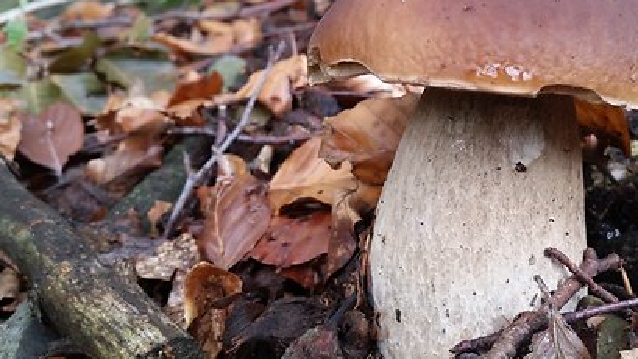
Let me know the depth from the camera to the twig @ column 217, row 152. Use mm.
446 mm

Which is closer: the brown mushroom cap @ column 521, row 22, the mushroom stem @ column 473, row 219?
the brown mushroom cap

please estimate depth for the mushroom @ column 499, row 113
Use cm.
33.0 cm

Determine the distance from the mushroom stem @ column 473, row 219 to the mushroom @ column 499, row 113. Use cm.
3.6 cm

